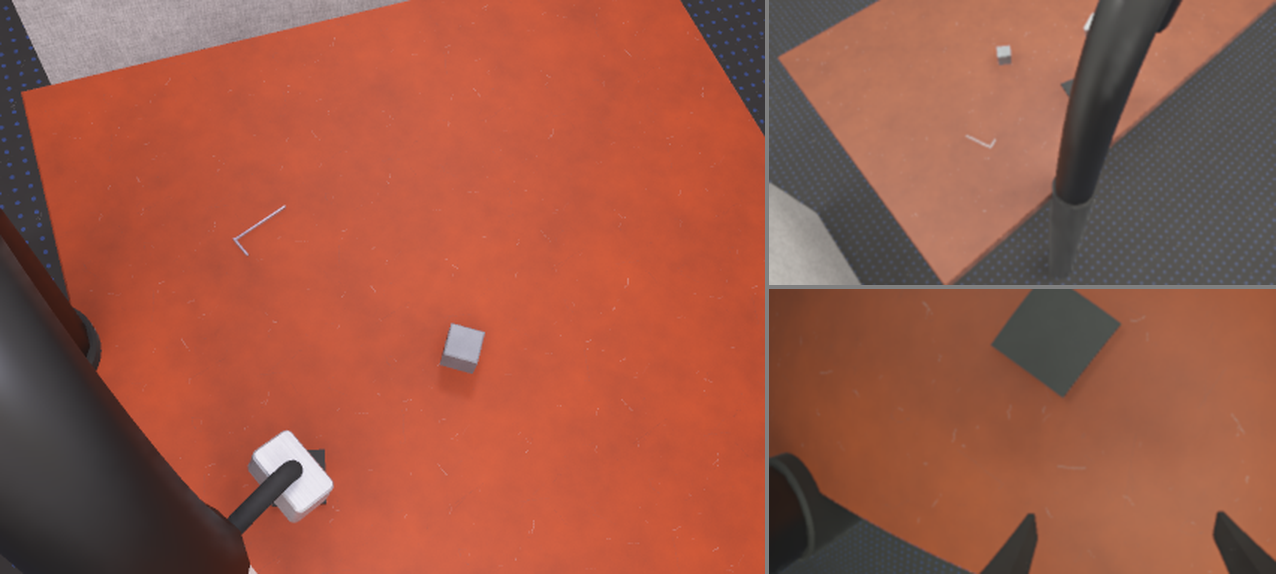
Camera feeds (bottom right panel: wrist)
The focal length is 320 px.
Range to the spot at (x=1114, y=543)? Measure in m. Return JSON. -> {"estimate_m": 0.168}
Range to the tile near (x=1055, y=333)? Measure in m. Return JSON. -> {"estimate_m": 0.156}
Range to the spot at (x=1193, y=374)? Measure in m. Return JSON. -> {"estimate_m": 0.145}
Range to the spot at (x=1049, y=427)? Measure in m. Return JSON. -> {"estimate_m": 0.168}
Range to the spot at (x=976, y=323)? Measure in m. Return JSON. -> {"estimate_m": 0.170}
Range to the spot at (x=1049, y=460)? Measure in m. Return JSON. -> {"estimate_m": 0.171}
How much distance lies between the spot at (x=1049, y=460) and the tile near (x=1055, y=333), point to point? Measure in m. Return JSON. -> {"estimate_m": 0.066}
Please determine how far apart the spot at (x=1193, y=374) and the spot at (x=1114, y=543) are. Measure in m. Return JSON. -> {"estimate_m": 0.103}
